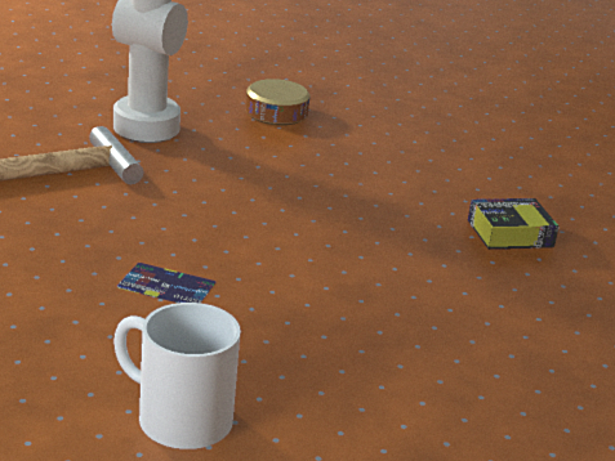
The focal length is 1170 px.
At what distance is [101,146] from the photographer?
1.39 metres

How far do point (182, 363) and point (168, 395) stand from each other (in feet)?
0.12

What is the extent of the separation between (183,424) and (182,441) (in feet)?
0.06

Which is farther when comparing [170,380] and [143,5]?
[143,5]

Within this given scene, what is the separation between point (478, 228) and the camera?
4.347ft

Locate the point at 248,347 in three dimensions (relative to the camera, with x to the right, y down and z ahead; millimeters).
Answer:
(-55, 108, 1089)

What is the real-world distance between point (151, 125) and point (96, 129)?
6.9 centimetres

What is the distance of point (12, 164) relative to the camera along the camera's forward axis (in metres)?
1.32

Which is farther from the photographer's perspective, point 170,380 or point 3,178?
point 3,178

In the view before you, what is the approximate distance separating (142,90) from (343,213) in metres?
0.30

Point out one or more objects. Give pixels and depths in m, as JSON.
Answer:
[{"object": "hammer", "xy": [1, 170], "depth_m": 1.317}, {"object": "card", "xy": [166, 283], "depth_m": 1.171}, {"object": "box", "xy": [512, 223], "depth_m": 1.301}, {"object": "can", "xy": [277, 102], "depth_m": 1.532}]

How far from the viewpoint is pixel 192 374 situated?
3.009 ft

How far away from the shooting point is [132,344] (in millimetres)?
1075

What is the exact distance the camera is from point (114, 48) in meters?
1.74

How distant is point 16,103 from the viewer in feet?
5.02

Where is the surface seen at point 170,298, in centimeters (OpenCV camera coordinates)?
(-13.4, 6.6, 114.9)

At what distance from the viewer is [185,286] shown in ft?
3.84
